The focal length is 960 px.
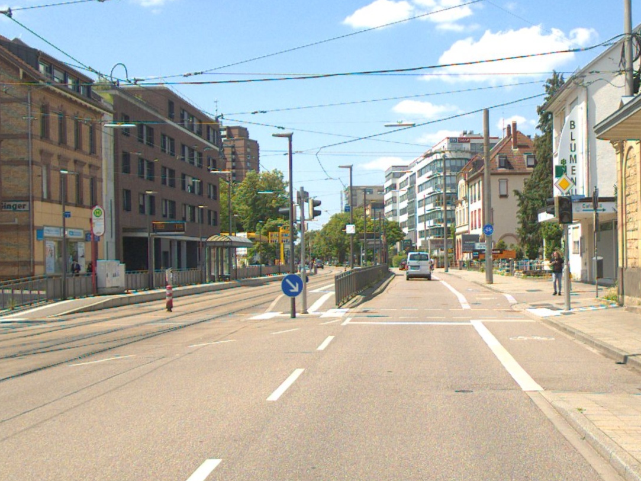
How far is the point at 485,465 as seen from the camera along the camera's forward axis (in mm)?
7019

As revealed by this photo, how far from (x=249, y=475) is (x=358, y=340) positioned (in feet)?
39.5

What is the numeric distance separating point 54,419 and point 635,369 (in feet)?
27.2

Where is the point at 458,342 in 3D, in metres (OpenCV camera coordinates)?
(2.67, 1.89, 18.33)

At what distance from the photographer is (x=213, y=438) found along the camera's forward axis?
831 centimetres

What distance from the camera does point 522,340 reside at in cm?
1876

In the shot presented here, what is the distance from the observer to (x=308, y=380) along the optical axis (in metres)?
12.4

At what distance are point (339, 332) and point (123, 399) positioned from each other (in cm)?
1013

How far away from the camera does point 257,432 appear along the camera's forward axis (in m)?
8.57

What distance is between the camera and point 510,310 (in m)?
29.4

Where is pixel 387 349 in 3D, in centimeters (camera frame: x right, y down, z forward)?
(118, 184, 1684)

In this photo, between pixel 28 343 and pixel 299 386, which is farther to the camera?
pixel 28 343

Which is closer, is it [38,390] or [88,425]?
[88,425]

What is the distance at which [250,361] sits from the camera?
49.6ft

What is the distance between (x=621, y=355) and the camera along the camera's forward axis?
14894mm

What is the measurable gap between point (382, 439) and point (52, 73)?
61056 mm

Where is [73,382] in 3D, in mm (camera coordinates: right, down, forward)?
(-3311, 1826, 13290)

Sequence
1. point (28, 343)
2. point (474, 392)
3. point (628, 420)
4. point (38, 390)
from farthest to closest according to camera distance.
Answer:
point (28, 343), point (38, 390), point (474, 392), point (628, 420)

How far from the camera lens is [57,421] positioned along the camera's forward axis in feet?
31.7

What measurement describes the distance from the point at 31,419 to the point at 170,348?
8.63 metres

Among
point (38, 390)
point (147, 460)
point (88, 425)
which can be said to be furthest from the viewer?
point (38, 390)

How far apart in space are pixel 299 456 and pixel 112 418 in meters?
2.99

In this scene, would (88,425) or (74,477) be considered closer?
(74,477)
